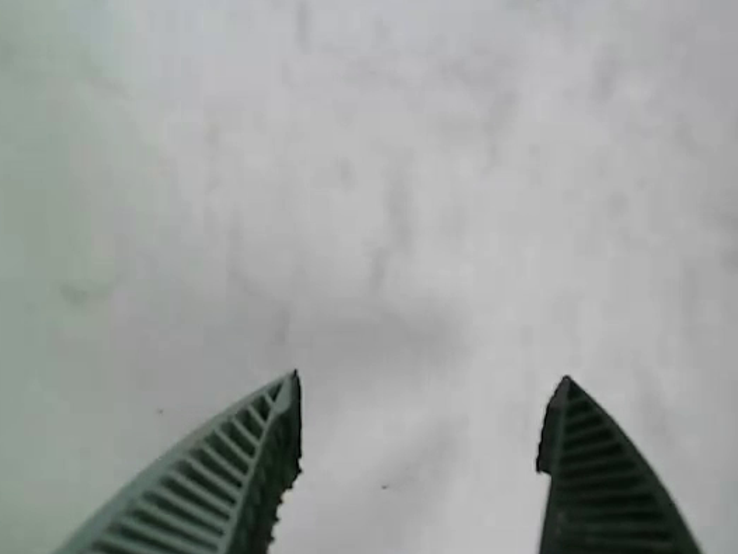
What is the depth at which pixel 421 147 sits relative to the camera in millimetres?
135

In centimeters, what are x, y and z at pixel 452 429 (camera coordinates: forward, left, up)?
(13.8, -1.8, -3.3)

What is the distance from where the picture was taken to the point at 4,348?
14.0 cm

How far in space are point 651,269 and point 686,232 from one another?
10 millimetres

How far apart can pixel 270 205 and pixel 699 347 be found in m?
0.09

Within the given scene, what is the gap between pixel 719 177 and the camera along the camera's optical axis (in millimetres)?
133

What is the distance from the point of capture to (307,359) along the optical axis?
0.14 metres

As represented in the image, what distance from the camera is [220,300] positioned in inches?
5.43

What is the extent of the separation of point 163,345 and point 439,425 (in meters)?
0.06

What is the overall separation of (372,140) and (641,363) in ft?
0.24

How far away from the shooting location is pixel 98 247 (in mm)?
138

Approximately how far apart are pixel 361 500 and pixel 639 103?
10.0 cm

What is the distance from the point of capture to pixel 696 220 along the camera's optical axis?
13.4 cm

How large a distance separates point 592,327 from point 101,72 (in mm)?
118

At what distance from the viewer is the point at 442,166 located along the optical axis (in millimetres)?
135

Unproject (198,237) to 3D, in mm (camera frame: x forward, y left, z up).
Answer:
(137, 37, 9)

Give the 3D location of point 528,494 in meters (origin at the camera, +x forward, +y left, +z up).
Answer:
(0.138, -0.033, -0.046)

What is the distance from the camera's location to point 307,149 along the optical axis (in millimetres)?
136
